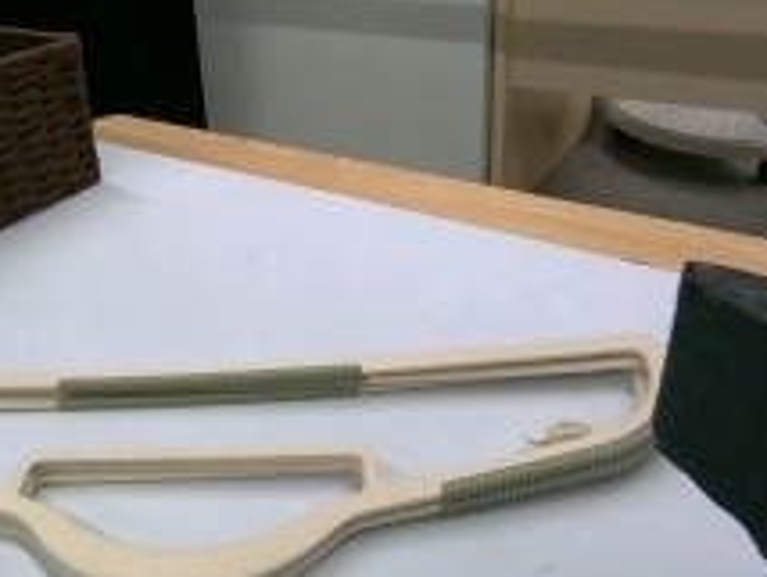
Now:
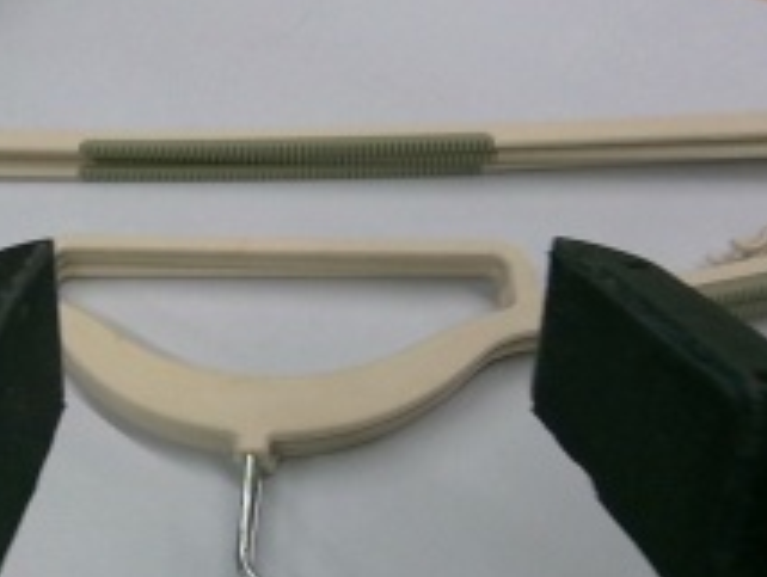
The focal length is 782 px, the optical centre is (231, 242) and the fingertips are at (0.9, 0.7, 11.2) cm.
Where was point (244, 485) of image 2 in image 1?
out of view
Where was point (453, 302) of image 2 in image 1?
[328, 491]
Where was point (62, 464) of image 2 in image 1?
out of view
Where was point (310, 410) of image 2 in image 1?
[207, 571]
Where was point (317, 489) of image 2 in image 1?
out of view
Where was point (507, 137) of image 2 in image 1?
[372, 366]
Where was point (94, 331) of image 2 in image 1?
[57, 521]
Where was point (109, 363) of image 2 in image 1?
[65, 544]
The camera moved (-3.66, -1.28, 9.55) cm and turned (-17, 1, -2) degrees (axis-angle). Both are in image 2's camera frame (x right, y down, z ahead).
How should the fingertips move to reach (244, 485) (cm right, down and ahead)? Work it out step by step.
Match in image 1: out of view, so can't triangulate
Depth by eye ≈ 20.3 cm
Right of the camera = (x − centre x) × depth ÷ focal length = (244 − 231) × 20.3 ÷ 782 = 0.3 cm
Down from the camera = (y − centre y) × depth ÷ focal length = (485 − 242) × 20.3 ÷ 782 = 6.3 cm
From the fingertips = (right, down, depth) − fingertips = (0.3, 6.3, 20.3) − (0.9, 0.7, 11.2) = (-0.6, 5.6, 9.1) cm
Would closing now pinch that exact spot? no
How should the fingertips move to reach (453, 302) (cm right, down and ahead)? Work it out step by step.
Match in image 1: (328, 491)
Lens distortion: small
Without the rotation = (328, 491) rotated by (17, -1, 2) degrees = (305, 254)
Disparity in x = 305 − 453 = -148 px
Pixels from centre = 305 − 231 = 74 px
Depth = (focal length × move right − pixels from centre × move ahead) ÷ disparity = (782 × (-3.66) − 74 × 9.55) ÷ (-148) = (-2862.12 − 706.7) ÷ (-148) = -3568.82 ÷ (-148) = 24.1 cm
Right of the camera = (x − centre x) × depth ÷ focal length = (453 − 231) × 24.1 ÷ 782 = 6.8 cm
Down from the camera = (y − centre y) × depth ÷ focal length = (302 − 242) × 24.1 ÷ 782 = 1.8 cm
From the fingertips = (right, down, depth) − fingertips = (6.8, 1.8, 24.1) − (0.9, 0.7, 11.2) = (5.9, 1.1, 12.9) cm
Would closing now pinch that exact spot? no
